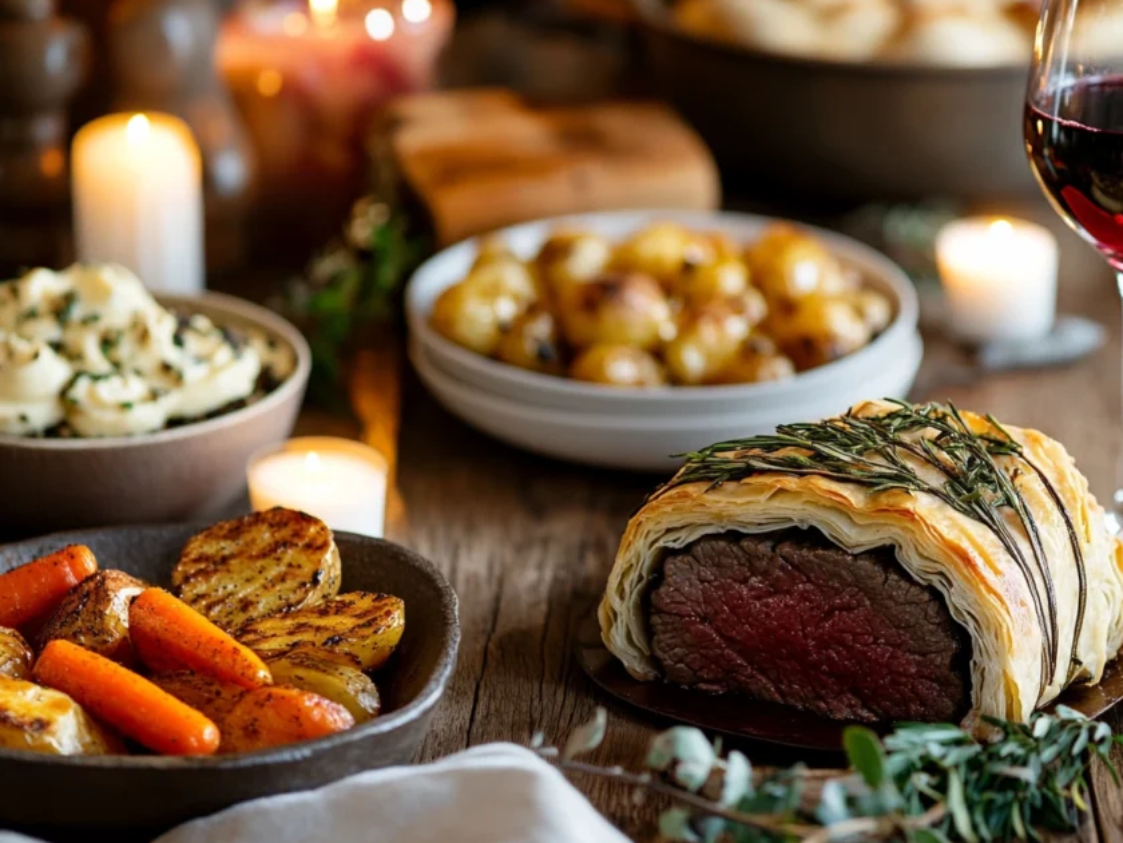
- Quick check: the roasted carrot @ 126,701 wider than 40 millimetres?
- no
- What is the longest dimension of the white oval dish @ 663,400?
- about 193 millimetres
- how long is the sliced beef slice actually, not in the image
- about 96 millimetres
- Compute the depth of the roasted carrot @ 126,701 in camera coordinates.
- about 695 millimetres
